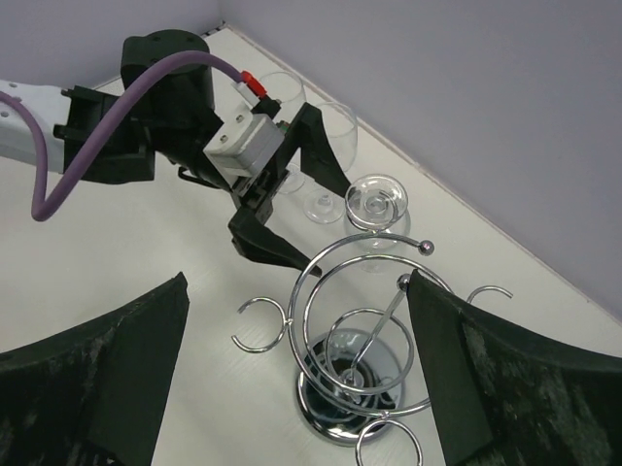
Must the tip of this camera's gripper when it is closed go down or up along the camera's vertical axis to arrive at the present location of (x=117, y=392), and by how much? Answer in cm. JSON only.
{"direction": "down", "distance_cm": 2.0}

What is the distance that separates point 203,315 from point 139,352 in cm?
46.4

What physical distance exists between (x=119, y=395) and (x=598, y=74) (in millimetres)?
513

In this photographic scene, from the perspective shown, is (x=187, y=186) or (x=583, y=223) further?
(x=187, y=186)

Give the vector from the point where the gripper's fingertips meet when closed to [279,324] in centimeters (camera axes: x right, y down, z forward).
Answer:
(-4.3, 10.8, 39.6)

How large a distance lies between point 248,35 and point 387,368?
31.23 inches

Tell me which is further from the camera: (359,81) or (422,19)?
(359,81)

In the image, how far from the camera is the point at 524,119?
0.50 m

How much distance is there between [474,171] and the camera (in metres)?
0.62

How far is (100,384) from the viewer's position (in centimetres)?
8.7

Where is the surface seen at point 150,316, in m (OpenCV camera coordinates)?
(-0.049, 0.024, 0.114)

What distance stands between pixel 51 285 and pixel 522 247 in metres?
0.74

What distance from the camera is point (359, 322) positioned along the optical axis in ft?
1.81

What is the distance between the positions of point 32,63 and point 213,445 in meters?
0.77

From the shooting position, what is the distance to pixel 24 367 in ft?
0.22

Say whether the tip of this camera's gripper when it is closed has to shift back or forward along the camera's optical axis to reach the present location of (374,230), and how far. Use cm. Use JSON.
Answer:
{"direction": "forward", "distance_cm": 18.5}

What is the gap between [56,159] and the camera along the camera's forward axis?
1.027ft

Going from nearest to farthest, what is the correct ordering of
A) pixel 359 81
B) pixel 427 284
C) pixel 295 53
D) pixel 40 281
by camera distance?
1. pixel 427 284
2. pixel 40 281
3. pixel 359 81
4. pixel 295 53

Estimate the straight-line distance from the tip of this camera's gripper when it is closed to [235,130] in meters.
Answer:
0.17

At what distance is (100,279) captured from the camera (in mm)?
572

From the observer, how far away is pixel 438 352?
11.4 cm

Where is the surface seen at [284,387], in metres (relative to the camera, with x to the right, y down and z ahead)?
(-0.039, 0.202, 0.502)

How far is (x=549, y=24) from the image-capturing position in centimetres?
40.9

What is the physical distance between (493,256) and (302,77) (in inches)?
20.96

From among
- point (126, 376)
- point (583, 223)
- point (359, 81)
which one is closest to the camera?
point (126, 376)

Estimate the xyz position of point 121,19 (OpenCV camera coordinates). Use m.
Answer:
(-0.398, -0.447, 0.782)

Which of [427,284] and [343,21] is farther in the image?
[343,21]
